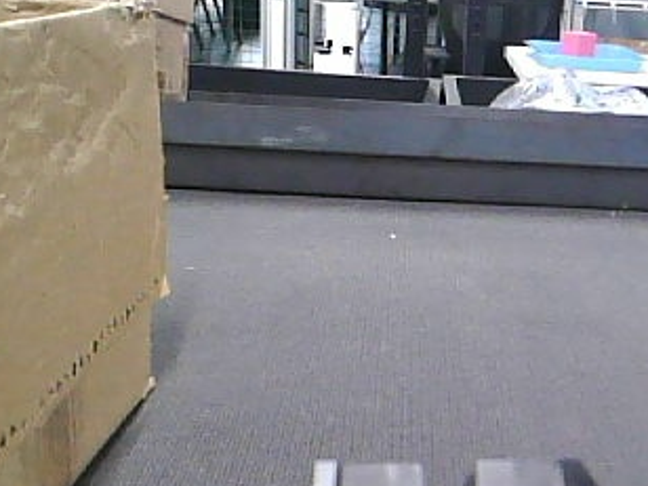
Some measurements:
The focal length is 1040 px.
Depth reading at point [181, 415]? Measure in metres. Number only.
0.518
How far is point [70, 184] from where the picture was taken? Measure in metres. Number only.
0.404
How far is point [57, 316] away from point [181, 415]? Measure in metres. Number only.
0.133
Who's farther from the camera here, point [360, 207] or point [625, 280]?
point [360, 207]
Which is at a greater distance from the camera, point [57, 316] or point [594, 304]?
point [594, 304]
Is point [339, 200] less than 0.47 metres from the camera?
No.
